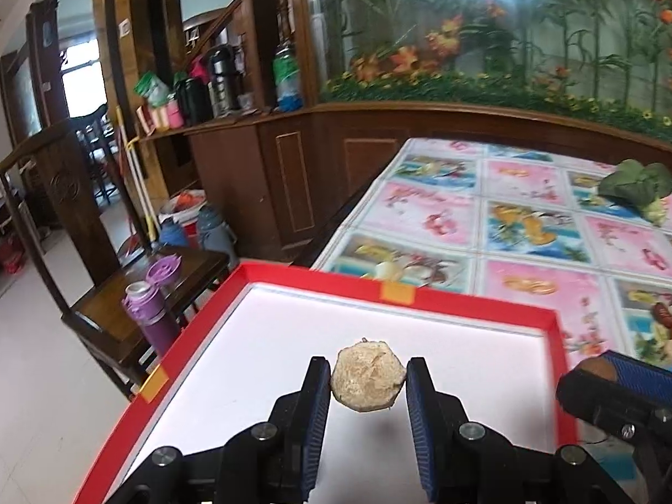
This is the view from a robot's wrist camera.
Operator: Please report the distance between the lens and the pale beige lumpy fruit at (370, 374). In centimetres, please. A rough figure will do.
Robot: About 11 cm.
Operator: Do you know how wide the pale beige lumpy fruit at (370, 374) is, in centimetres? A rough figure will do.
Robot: It measures about 2 cm.
